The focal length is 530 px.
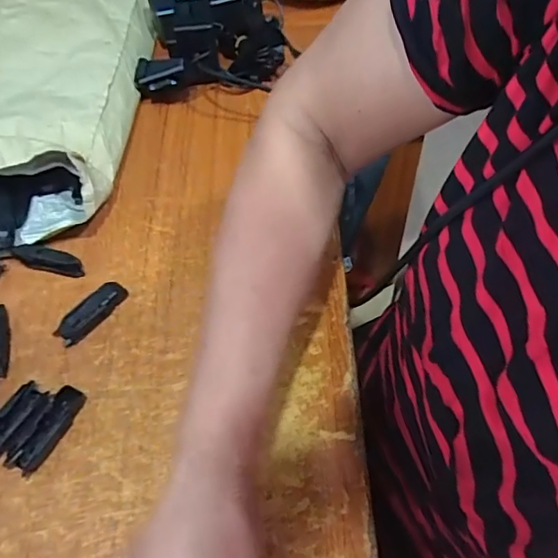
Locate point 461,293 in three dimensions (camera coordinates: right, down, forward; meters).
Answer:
(0.097, 0.008, 0.281)

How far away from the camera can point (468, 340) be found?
28.1 cm

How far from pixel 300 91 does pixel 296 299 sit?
0.417 ft

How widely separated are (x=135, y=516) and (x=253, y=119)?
1.388 feet

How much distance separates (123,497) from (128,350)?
117 millimetres

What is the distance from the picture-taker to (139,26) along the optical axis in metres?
0.66

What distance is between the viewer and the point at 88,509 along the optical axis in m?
0.38

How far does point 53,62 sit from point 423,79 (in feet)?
1.66

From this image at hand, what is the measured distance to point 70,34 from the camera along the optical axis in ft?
2.08

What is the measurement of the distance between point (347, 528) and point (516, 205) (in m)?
0.24

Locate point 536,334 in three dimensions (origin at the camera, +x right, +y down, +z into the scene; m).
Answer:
(0.120, 0.026, 0.246)

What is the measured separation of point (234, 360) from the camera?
0.31 m

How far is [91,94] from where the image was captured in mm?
570

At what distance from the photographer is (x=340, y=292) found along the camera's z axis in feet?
1.55

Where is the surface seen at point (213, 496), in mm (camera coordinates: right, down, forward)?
(-34, 114, 285)

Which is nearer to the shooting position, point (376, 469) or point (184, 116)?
point (376, 469)

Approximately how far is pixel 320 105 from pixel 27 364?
0.32 m

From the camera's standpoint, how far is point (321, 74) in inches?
12.08

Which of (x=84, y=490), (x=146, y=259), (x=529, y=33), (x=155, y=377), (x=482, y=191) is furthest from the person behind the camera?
(x=146, y=259)

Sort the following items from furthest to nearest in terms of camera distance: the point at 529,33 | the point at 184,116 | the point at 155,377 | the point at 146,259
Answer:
the point at 184,116 → the point at 146,259 → the point at 155,377 → the point at 529,33

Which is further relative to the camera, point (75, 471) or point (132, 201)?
point (132, 201)

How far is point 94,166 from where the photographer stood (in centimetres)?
52.2

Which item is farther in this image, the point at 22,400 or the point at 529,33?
the point at 22,400
